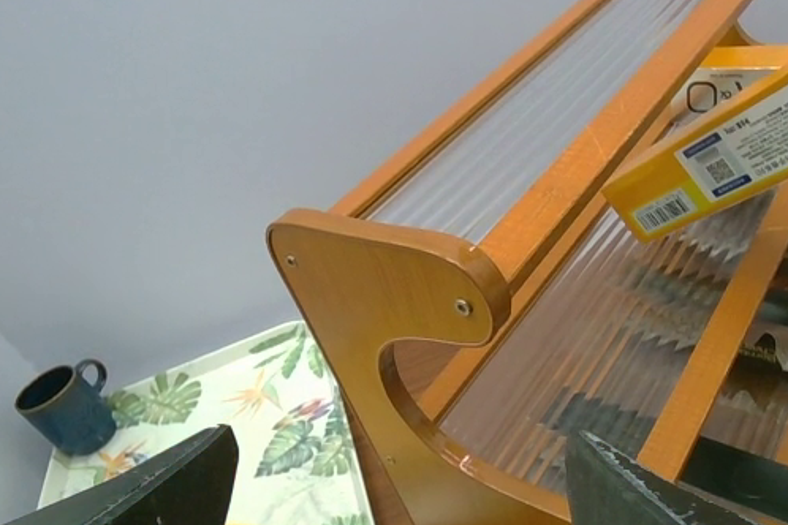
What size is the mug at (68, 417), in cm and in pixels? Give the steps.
Actual span ≈ 9.2 cm
Opposite edges: (55, 367), (78, 454)
Span in the image = √((78 − 55)² + (454 − 367)²) = 90 px
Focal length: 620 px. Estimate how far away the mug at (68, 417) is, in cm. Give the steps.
Depth = focal length × actual span ÷ span in the image = 620 × 9.2 ÷ 90 = 63.4 cm
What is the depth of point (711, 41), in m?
0.299
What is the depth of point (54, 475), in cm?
61.7
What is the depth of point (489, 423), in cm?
39.3
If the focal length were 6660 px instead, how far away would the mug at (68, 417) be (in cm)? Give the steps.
Depth = focal length × actual span ÷ span in the image = 6660 × 9.2 ÷ 90 = 680.8 cm
